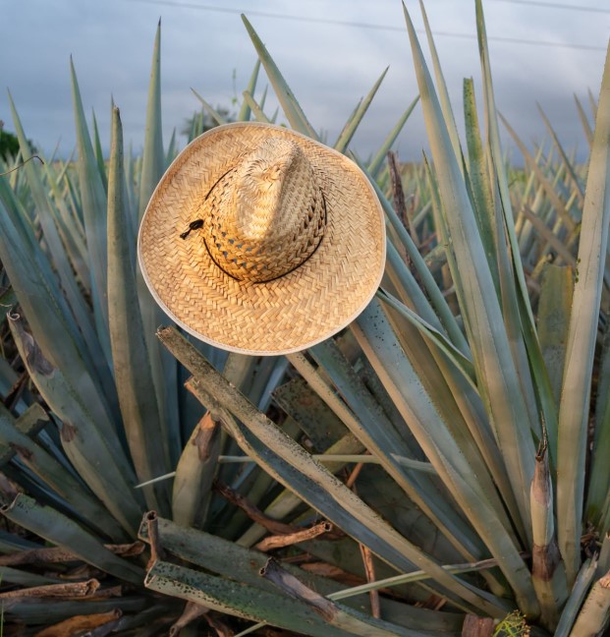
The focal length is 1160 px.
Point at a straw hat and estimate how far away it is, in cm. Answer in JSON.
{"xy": [261, 240], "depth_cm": 161.9}
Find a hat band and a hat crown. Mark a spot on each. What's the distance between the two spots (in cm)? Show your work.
Hat band: at (271, 277), depth ≈ 168.6 cm
Hat crown: at (265, 213), depth ≈ 161.6 cm
Gap across the image ≈ 8.7 cm
Depth gap = 168.6 - 161.6 = 7.0 cm
Total distance = sqrt(gap across the image^2 + depth gap^2) = sqrt(8.7^2 + 7.0^2) = 11.2 cm
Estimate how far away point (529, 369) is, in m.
1.75
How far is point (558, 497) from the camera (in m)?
1.62
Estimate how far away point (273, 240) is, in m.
1.62
